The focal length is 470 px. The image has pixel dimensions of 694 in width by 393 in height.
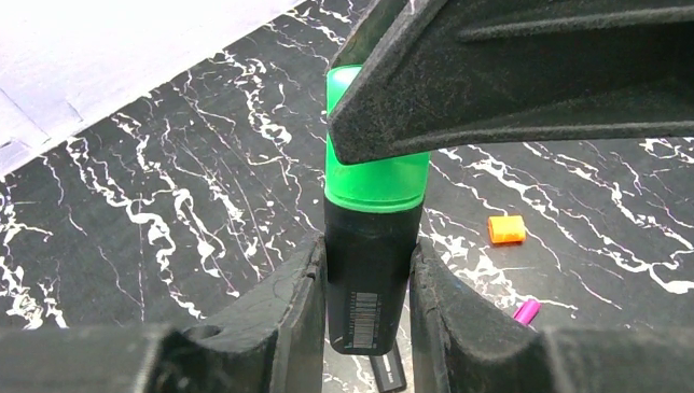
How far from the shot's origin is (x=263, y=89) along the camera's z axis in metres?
0.60

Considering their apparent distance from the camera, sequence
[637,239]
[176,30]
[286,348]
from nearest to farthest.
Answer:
[286,348]
[637,239]
[176,30]

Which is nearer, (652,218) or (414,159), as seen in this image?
(414,159)

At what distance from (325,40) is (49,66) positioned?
328mm

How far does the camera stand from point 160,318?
449 millimetres

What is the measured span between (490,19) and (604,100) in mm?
30

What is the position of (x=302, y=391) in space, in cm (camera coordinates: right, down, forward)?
(-0.8, 3.5, 8.5)

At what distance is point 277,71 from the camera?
2.012ft

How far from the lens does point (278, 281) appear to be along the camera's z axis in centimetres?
10.5

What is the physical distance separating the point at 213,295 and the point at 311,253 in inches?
14.18

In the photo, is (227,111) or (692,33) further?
(227,111)

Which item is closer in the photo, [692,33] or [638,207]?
[692,33]

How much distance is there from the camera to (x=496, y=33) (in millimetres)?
84

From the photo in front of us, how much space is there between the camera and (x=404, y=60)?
0.294 feet

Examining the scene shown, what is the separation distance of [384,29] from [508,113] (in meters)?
0.03

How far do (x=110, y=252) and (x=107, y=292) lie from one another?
0.04m

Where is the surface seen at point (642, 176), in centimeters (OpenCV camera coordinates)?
(31.0, -2.1, 46.7)

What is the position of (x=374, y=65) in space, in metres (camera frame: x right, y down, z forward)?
(0.005, -0.026, 0.091)

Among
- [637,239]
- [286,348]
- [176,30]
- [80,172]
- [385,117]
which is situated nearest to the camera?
[286,348]

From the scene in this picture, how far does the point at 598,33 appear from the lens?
0.09 m

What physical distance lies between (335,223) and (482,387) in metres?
0.08

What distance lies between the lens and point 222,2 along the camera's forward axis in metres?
0.62

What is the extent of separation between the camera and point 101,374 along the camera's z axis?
3.3 centimetres
